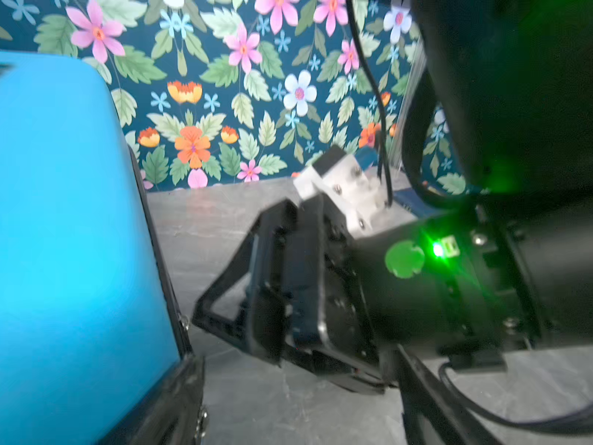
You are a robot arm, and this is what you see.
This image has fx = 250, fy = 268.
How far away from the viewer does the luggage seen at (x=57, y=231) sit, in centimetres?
8.2 cm.
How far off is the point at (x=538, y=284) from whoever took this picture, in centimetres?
7.8 cm.
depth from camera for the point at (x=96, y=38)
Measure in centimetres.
41.3 cm.
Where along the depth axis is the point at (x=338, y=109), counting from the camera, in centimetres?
65.1 cm.
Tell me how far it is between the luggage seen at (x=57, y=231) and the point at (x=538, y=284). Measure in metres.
0.156 m.
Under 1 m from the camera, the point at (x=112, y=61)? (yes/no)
Yes.
